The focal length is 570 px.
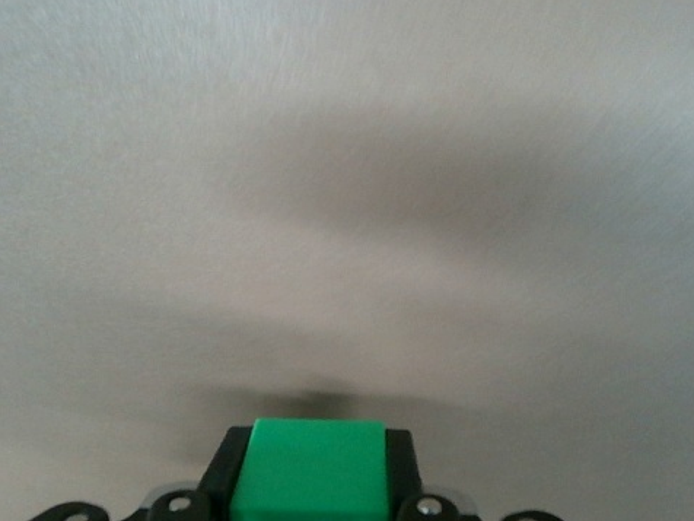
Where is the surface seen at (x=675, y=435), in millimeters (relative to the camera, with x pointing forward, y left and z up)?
(169, -100, -53)

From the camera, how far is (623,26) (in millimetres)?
143

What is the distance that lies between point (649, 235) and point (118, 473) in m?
0.180

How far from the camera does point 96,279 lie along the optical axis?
166mm

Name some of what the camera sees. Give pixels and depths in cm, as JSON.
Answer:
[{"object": "green cube", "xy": [308, 508], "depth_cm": 12.3}]

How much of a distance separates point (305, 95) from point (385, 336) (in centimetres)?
7.1

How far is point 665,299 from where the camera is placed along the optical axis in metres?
0.159

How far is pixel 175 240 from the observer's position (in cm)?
16.1

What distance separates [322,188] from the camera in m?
0.154

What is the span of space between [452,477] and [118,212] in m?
0.130

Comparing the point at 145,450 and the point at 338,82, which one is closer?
the point at 338,82

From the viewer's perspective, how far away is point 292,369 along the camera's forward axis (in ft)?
0.562

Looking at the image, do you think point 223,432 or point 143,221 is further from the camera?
point 223,432

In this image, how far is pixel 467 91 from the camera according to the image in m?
0.146

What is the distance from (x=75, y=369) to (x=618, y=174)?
0.170m

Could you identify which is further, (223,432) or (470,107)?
(223,432)

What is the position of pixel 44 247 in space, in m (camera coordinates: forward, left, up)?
(0.165, 0.088, 0.004)

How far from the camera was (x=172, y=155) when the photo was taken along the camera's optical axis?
0.156 meters
